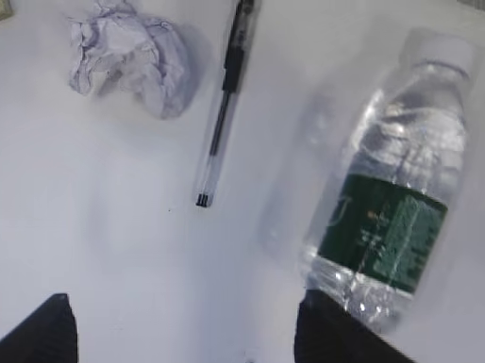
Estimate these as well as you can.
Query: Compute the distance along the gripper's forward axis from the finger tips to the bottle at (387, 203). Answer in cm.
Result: Estimated 13.6 cm.
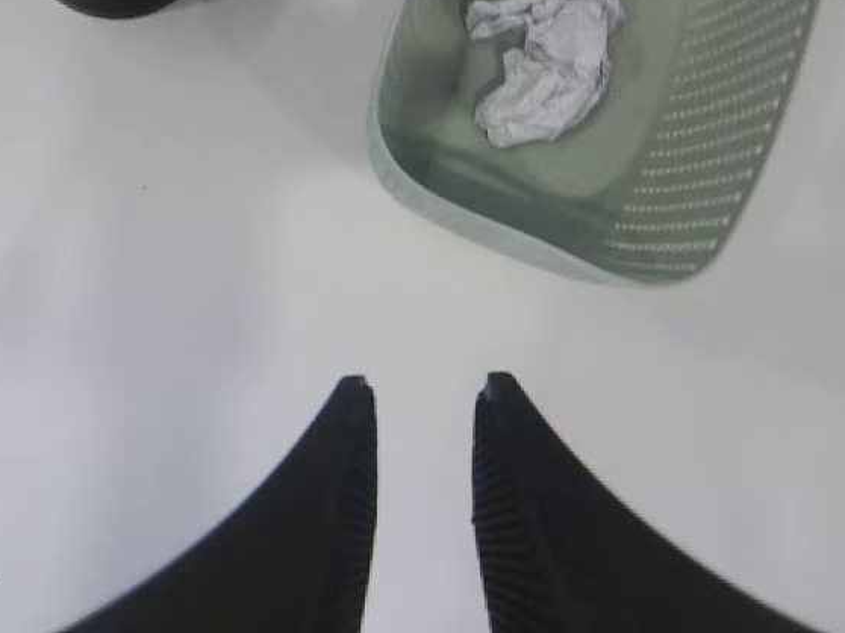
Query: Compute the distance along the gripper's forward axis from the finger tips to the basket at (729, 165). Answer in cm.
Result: Estimated 19.0 cm.
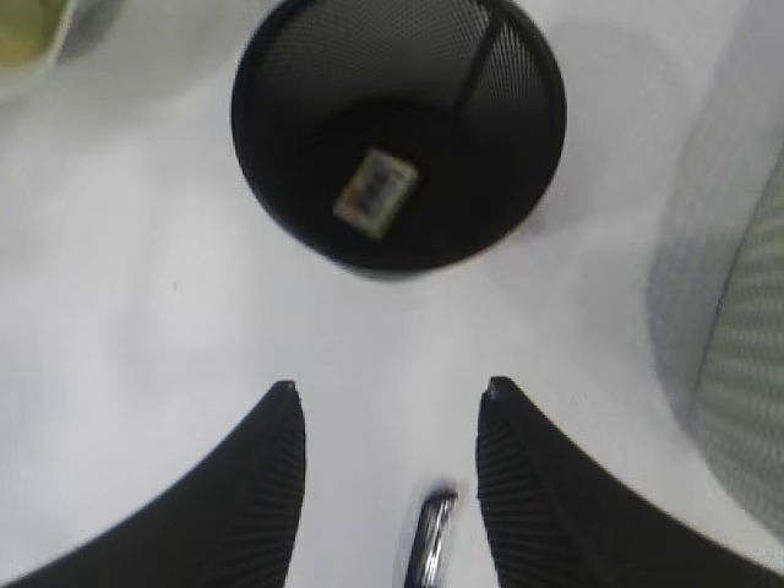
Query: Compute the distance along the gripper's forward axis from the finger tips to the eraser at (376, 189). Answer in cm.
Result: Estimated 13.3 cm.
